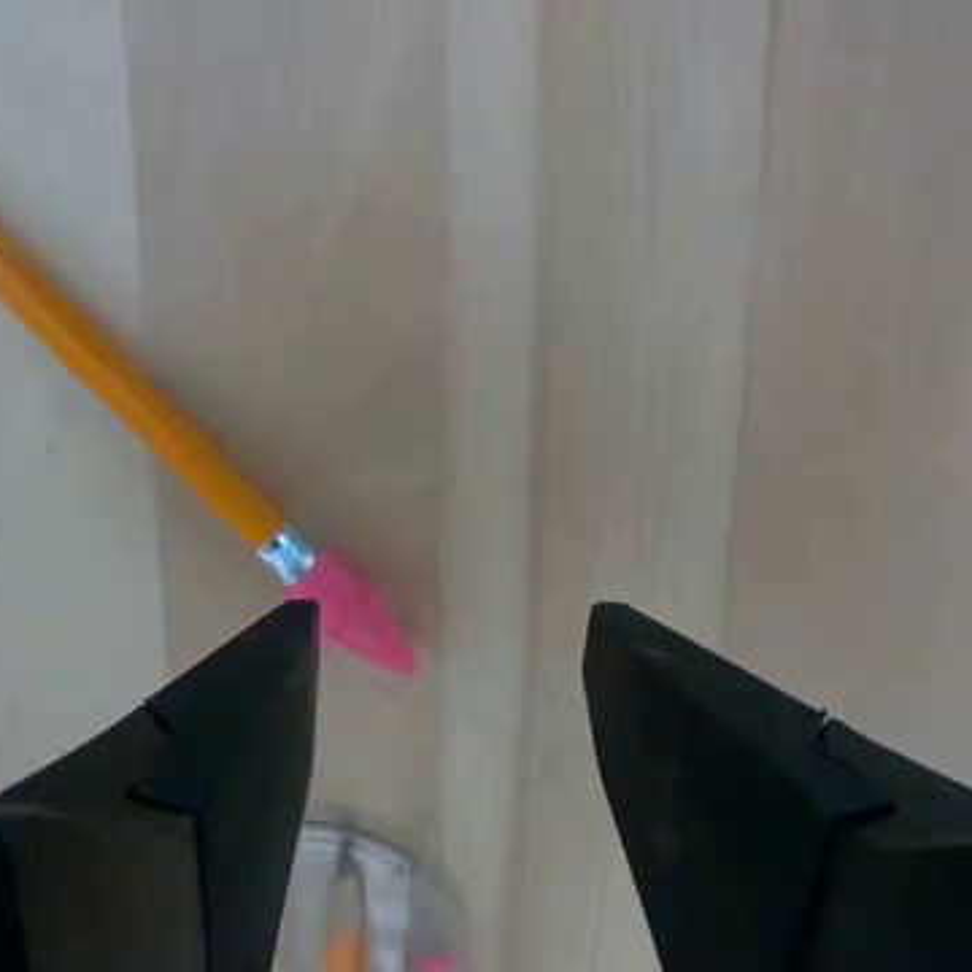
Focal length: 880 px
The planar move that aligns the end effector with the orange pencil near <20, 284> is 6.5 cm left and 4.0 cm up.
Moving straight along its axis, the tool tip reaches the level of the orange pencil near <20, 284> after 4.0 cm.
